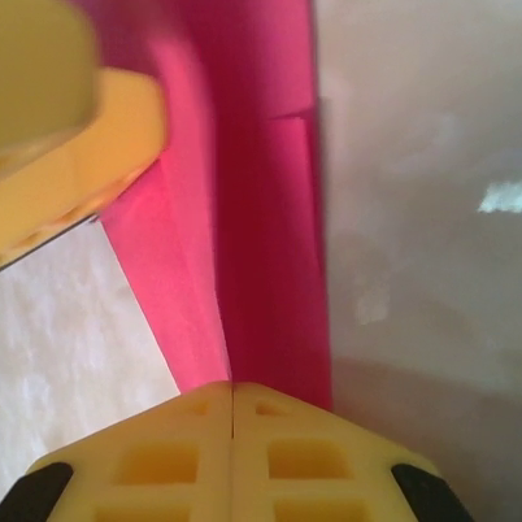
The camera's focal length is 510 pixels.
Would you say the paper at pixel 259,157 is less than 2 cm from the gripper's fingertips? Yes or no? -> no
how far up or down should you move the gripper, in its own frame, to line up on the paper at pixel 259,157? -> up by 4.1 cm
